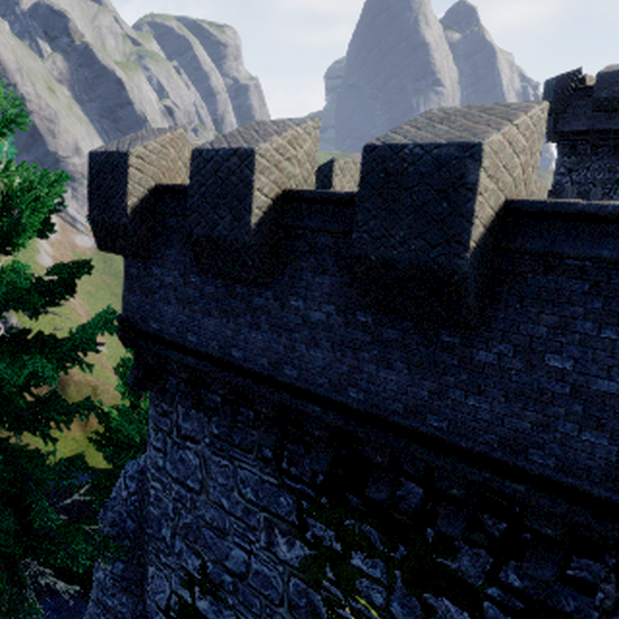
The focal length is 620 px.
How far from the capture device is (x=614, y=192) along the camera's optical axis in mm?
33908

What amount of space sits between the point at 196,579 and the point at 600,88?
31216 millimetres

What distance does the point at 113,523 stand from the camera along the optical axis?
43.0ft

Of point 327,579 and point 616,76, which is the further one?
point 616,76

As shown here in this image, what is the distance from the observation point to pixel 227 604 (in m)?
10.7

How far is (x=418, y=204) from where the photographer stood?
256 inches

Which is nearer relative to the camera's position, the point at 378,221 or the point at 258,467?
the point at 378,221

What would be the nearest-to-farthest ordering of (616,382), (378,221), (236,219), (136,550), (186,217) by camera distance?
(616,382), (378,221), (236,219), (186,217), (136,550)

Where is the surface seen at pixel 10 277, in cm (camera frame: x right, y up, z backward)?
(-427, 46, -823)

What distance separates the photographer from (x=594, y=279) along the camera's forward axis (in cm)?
604

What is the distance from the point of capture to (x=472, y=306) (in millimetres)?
6475

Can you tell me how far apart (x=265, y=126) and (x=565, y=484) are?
19.2ft

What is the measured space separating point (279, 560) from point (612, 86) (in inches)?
1217

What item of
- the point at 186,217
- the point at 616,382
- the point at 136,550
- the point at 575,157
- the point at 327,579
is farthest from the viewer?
the point at 575,157

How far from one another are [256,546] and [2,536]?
4.00m

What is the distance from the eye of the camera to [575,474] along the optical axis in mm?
6271

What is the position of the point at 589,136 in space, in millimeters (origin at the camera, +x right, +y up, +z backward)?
(13557, 8638, -34208)

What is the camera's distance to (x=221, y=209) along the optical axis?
8.43 m

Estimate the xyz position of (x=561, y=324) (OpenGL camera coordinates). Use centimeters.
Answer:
(227, -14, -625)

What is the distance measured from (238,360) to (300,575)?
135 inches

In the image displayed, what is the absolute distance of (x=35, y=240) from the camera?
6981 cm

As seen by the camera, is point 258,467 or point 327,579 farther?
point 258,467

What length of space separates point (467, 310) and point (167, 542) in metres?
8.23
